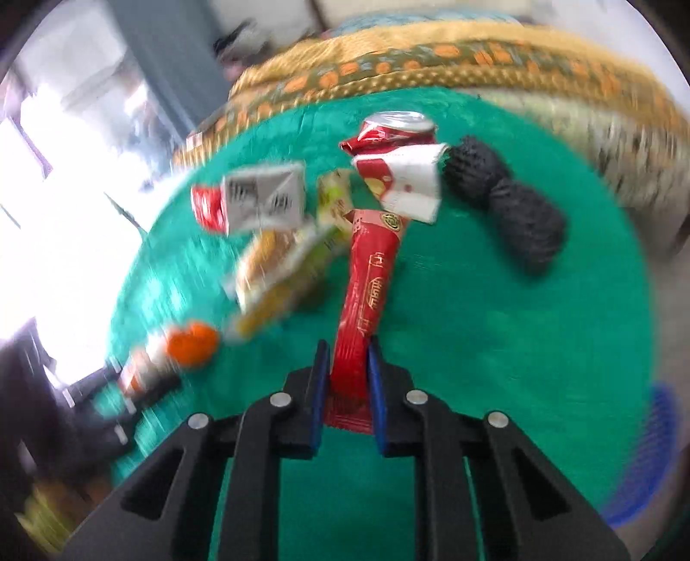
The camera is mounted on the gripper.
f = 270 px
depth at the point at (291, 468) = 0.133 m
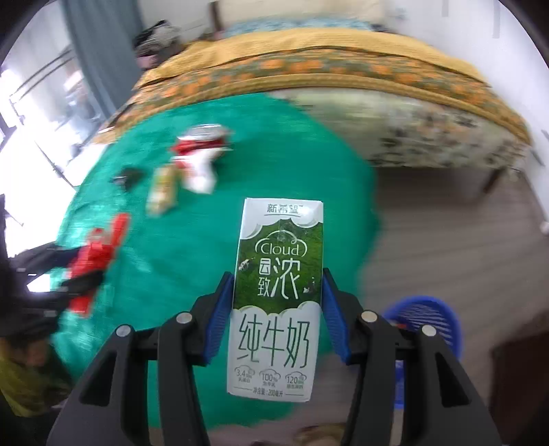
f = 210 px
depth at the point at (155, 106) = 0.465 m
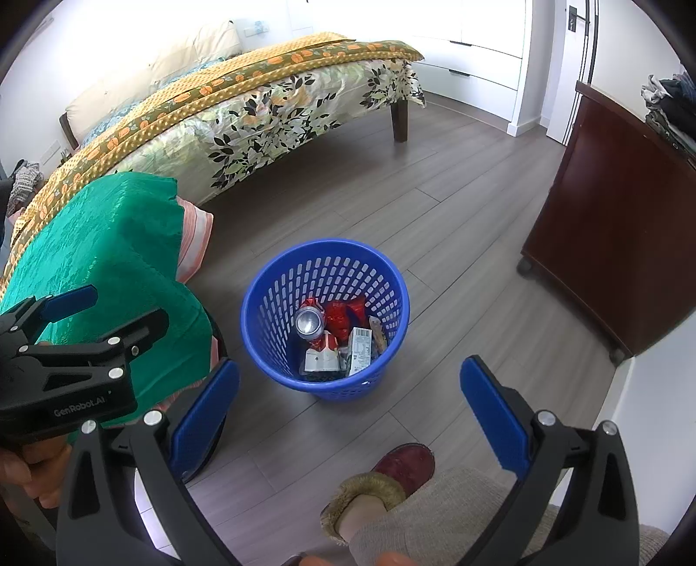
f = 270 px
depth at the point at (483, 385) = 0.088 m
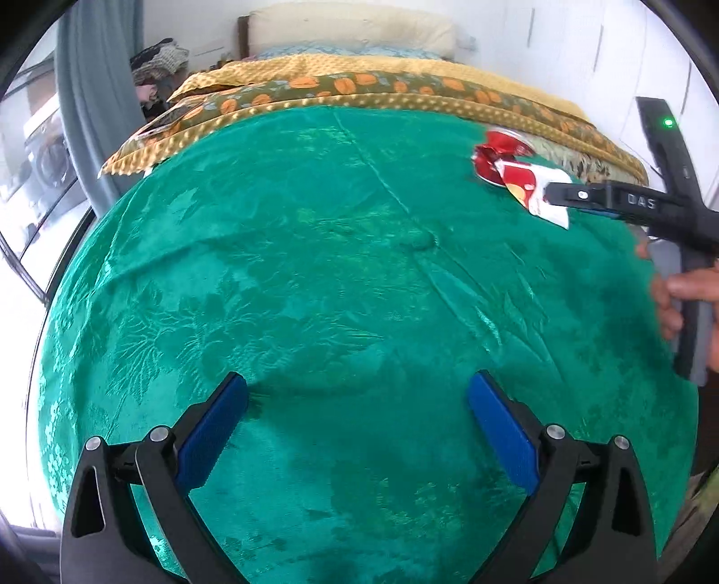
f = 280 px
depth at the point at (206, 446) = 0.069 m
